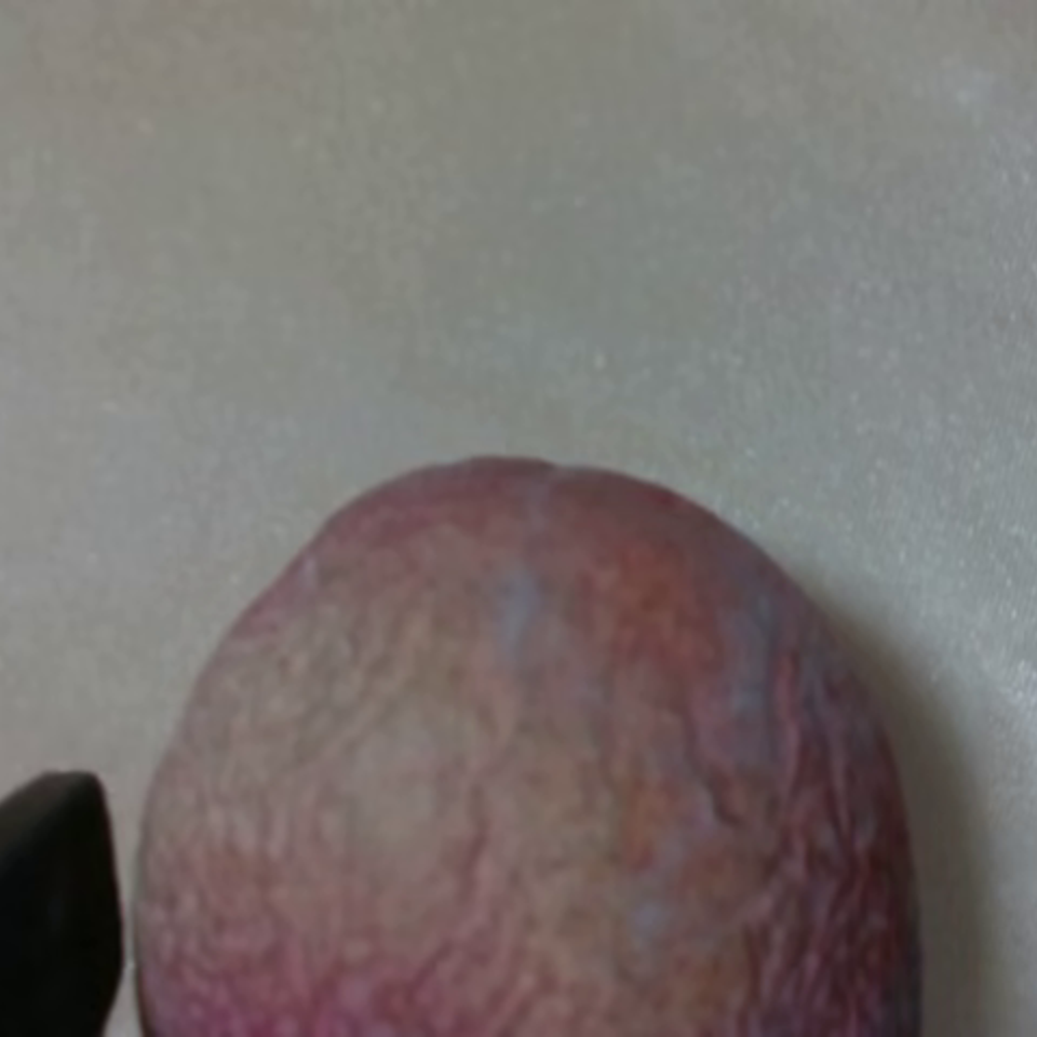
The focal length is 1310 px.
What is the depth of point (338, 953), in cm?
8.7
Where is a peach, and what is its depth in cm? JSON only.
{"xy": [534, 765], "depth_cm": 8.7}
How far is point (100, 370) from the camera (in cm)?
15.3
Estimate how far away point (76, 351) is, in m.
0.15
